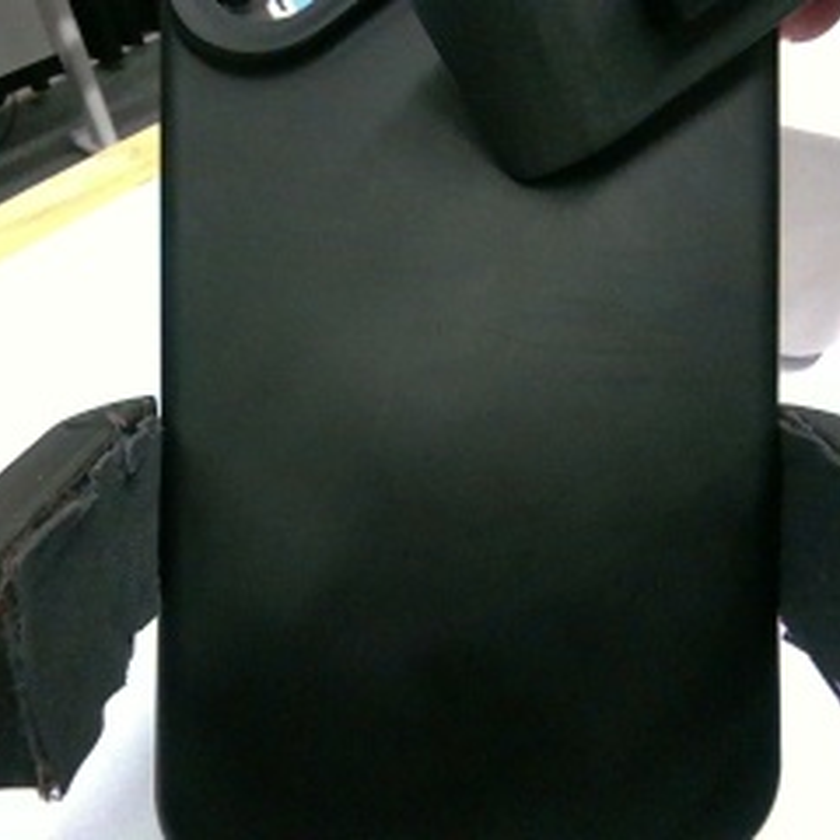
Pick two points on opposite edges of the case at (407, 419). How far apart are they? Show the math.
Actual size ≈ 7.0 cm
Endpoints: (164, 418), (776, 421)
Size in pixels = √((776 − 164)² + (421 − 418)²) = 612 px
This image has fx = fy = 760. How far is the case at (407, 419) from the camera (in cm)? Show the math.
Distance from the camera = focal length × actual size / size in pixels = 760 × 7.0 / 612 = 8.7 cm
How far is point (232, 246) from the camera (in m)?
0.09
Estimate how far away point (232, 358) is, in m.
0.09
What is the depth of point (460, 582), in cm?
8.3
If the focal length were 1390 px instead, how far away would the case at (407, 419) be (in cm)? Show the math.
Distance from the camera = focal length × actual size / size in pixels = 1390 × 7.0 / 612 = 15.9 cm
